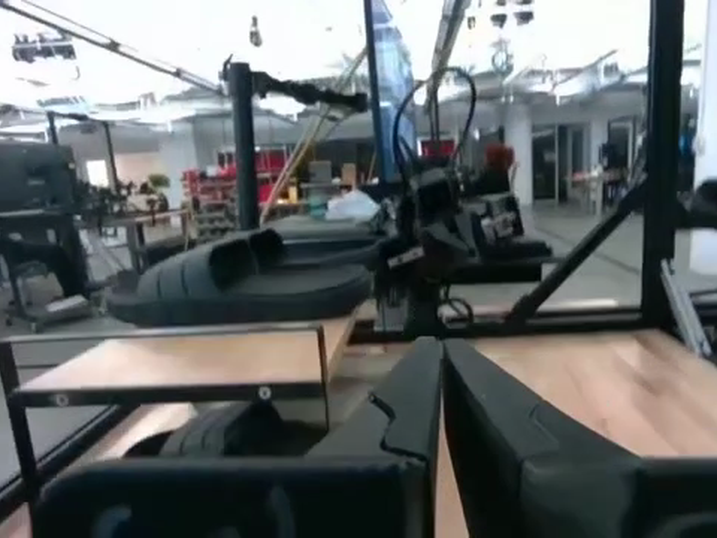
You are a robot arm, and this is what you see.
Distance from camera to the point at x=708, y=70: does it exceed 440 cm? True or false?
false

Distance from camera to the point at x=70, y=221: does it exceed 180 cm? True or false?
true

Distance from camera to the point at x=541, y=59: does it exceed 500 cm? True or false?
false

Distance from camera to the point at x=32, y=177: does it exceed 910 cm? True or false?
false

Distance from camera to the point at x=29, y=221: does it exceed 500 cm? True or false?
false

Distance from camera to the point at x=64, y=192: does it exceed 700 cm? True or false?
false

